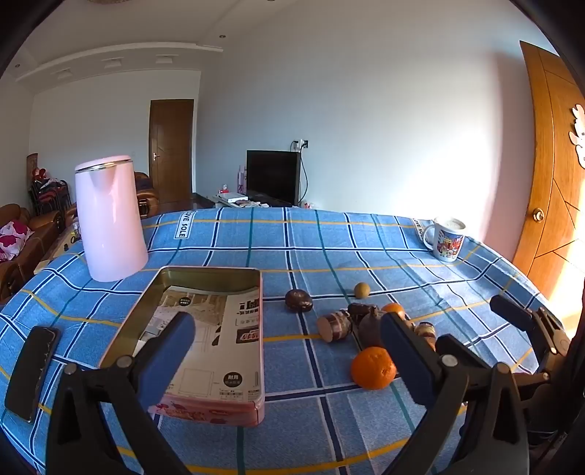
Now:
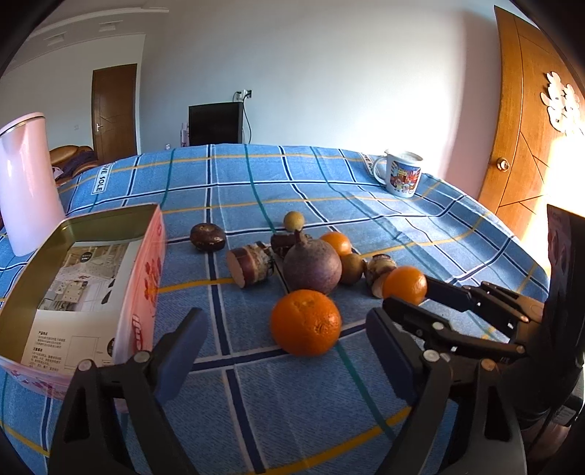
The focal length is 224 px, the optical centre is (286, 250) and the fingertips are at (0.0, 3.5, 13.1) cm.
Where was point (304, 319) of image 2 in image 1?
[375, 366]
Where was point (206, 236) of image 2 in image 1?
[299, 301]
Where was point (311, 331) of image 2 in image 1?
[379, 374]
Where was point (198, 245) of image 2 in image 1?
[292, 307]
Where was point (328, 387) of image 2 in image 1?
[384, 410]
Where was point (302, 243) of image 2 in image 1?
[375, 315]
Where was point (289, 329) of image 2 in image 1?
[364, 373]
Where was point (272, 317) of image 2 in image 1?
[353, 364]
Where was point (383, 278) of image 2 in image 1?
[423, 340]
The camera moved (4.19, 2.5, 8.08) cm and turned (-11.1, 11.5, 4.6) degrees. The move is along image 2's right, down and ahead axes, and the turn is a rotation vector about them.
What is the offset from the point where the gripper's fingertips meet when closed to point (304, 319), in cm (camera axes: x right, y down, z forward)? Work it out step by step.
In image 1: (375, 366)
Lens distortion: too large to triangulate
Estimated depth ≈ 12.9 cm
Right of the camera = (x - centre x) · depth / focal length = (304 - 286) · 12.9 / 224 = 1.0 cm
Down from the camera = (y - centre y) · depth / focal length = (319 - 250) · 12.9 / 224 = 4.0 cm
Offset = (right, down, depth) - fingertips = (1.0, 4.0, 12.9) - (0.0, 3.5, 13.1) = (1.0, 0.5, -0.2) cm
If I closed now, would that point be between the fingertips? yes
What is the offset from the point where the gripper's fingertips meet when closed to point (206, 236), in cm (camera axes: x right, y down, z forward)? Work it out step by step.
In image 1: (299, 301)
Lens distortion: too large to triangulate
Estimated depth ≈ 21.4 cm
Right of the camera ≈ -8.0 cm
Down from the camera ≈ -1.4 cm
Offset = (right, down, depth) - fingertips = (-8.0, -1.4, 21.4) - (0.0, 3.5, 13.1) = (-8.0, -4.9, 8.3) cm
If I closed now, would that point be between the fingertips? no
